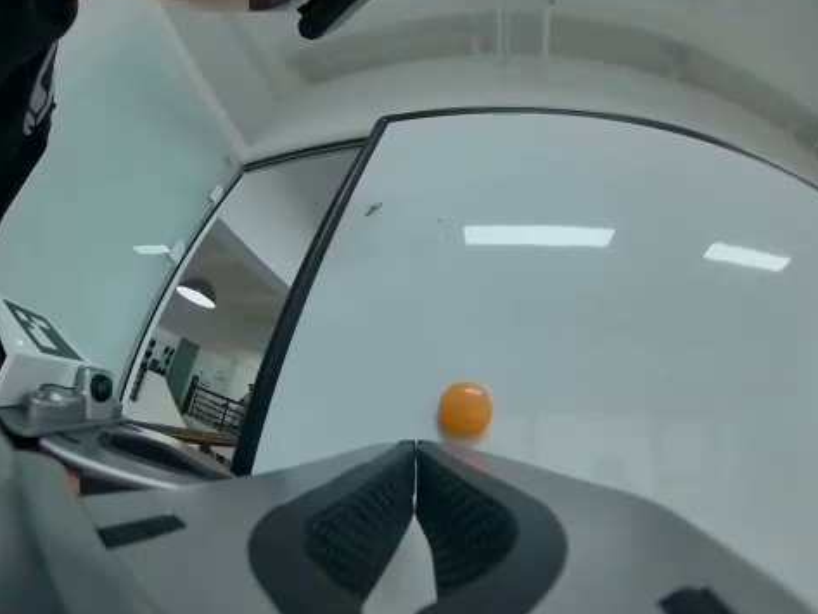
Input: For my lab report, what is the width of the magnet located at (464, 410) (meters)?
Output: Probably around 0.030 m.
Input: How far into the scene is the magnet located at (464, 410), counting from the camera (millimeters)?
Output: Maybe 139 mm.
